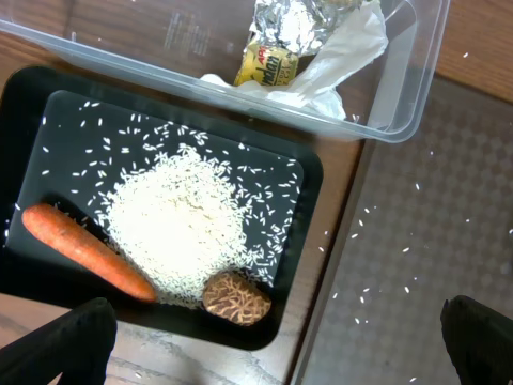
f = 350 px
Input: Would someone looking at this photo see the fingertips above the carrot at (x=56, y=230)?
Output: no
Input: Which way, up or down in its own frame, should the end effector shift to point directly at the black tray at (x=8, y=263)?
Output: down
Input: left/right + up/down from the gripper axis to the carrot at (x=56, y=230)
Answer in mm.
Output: left 193mm, then down 88mm
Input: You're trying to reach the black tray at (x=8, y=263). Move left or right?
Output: left
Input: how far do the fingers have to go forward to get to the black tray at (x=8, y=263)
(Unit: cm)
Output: ~18.4cm
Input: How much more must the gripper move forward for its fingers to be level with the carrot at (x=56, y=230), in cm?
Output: ~18.2cm
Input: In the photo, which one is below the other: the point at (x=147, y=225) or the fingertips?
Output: the fingertips
